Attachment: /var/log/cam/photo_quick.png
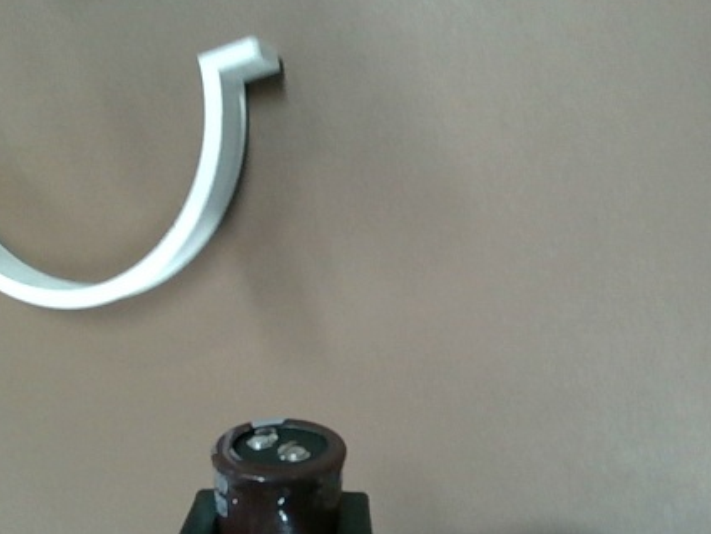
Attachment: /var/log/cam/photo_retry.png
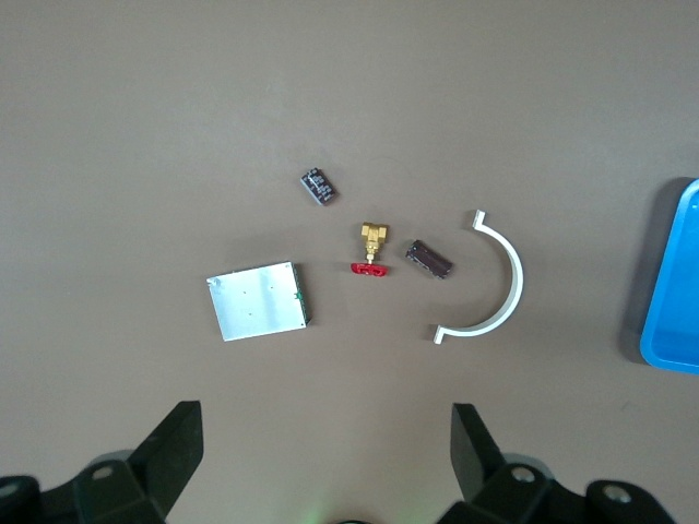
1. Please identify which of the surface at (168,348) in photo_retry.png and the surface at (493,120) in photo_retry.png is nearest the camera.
The surface at (493,120) in photo_retry.png is closer to the camera.
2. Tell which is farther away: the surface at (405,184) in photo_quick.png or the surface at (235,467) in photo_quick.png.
The surface at (405,184) in photo_quick.png sits farther back.
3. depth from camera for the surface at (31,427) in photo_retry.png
The camera is 73.3 cm from the surface at (31,427) in photo_retry.png.
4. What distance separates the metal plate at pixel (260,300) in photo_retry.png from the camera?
Estimated at 61.3 cm.
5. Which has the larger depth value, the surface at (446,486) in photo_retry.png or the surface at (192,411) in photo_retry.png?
That's the surface at (446,486) in photo_retry.png.
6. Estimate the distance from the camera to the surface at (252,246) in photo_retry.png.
63.7 cm or so.
